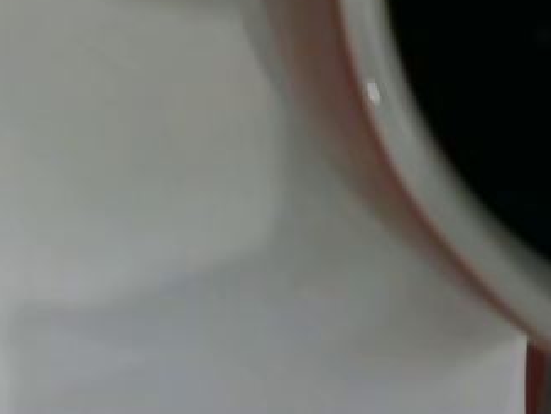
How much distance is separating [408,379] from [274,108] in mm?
56

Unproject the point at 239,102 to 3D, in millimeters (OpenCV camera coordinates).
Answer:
(-6, -18, 180)

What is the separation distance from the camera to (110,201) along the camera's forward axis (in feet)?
0.607

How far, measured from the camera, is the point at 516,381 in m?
0.190

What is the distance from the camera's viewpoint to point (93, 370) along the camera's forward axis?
0.192 m

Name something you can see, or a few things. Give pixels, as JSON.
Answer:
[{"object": "red cup", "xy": [310, 12]}]

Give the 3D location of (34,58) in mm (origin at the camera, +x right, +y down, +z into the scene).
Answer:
(-42, -26, 180)

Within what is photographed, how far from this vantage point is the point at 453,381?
0.624 feet

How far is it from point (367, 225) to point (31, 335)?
0.065m

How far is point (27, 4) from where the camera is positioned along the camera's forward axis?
17.7cm

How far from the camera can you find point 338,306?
18.8 centimetres

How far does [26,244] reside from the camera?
187mm

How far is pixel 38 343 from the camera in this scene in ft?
0.629
